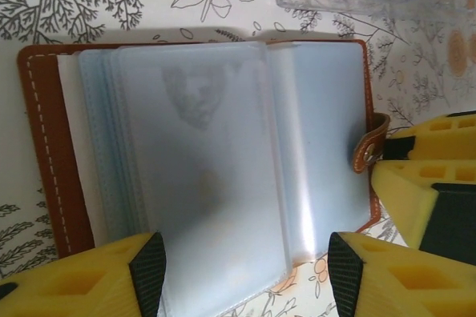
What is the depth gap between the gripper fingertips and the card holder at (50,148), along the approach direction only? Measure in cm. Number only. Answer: 0.9
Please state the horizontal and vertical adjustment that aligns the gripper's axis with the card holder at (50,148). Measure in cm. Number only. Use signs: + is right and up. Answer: [-5.7, 2.9]
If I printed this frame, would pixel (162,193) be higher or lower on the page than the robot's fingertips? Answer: higher
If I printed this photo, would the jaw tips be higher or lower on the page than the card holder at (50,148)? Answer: lower
